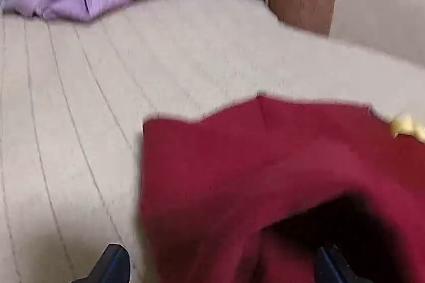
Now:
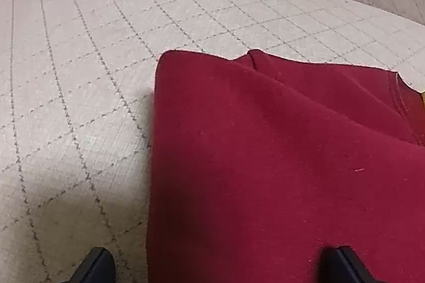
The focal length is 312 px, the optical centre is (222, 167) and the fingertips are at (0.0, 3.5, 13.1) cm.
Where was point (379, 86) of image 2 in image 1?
[354, 118]
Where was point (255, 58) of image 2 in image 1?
[261, 97]
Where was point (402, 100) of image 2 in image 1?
[372, 129]
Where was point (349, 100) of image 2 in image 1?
[329, 130]
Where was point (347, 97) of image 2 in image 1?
[327, 128]
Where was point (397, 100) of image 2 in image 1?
[368, 130]
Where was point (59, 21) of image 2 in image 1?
[99, 58]
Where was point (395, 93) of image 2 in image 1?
[367, 124]
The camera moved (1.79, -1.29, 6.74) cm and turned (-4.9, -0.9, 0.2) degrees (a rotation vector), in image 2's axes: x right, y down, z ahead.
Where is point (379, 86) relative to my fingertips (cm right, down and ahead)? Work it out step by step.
In image 1: (354, 118)
Lens distortion: too large to triangulate
Estimated depth ≈ 18.3 cm
Right of the camera ≈ 10.4 cm
Down from the camera ≈ -5.4 cm
From the fingertips = (right, down, depth) - fingertips = (10.4, -5.4, 18.3) - (0.0, 3.5, 13.1) = (10.4, -8.9, 5.2) cm
Would closing now pinch that exact spot? no
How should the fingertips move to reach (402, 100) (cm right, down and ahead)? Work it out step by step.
In image 1: (372, 129)
Lens distortion: too large to triangulate
Estimated depth ≈ 18.4 cm
Right of the camera ≈ 12.3 cm
Down from the camera ≈ -4.6 cm
From the fingertips = (right, down, depth) - fingertips = (12.3, -4.6, 18.4) - (0.0, 3.5, 13.1) = (12.3, -8.1, 5.3) cm
Would closing now pinch that exact spot? no
